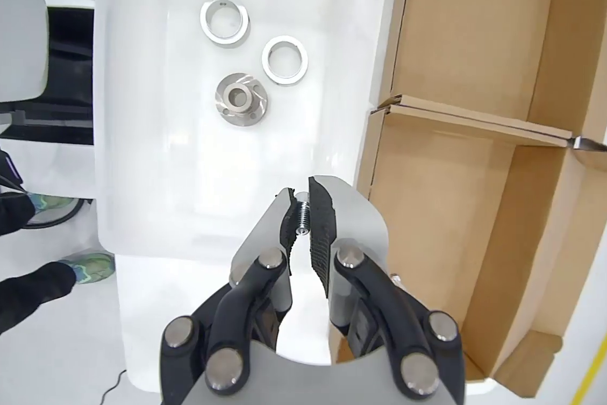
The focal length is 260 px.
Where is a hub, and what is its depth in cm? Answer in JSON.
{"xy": [243, 98], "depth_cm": 27.8}
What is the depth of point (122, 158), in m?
0.292
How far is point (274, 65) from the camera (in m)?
0.286
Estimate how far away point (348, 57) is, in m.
0.290
